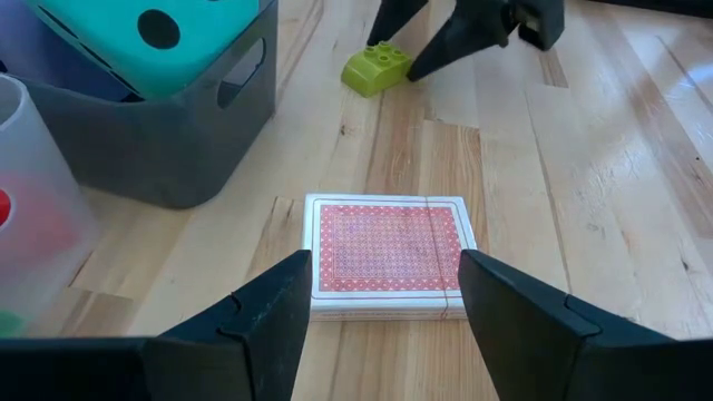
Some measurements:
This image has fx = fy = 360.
From the camera, which is not to the left of the other, the pink-white card deck or the teal die at pixel (x=154, y=40)?
the pink-white card deck
If paint floods the photo upward from the bottom, does the teal die at pixel (x=154, y=40) stay clear of it longer than the pink-white card deck?
yes
Which direction, right or left, would a camera pan that heads toward the dark grey bin at pixel (x=154, y=150)?
left
Which word wrongly describes where the teal die at pixel (x=154, y=40) is relative to the pink-white card deck, left or right?
right
Suppose the dark grey bin at pixel (x=154, y=150) gets bumped leftward in the photo. Does that move it toward the centre?
no
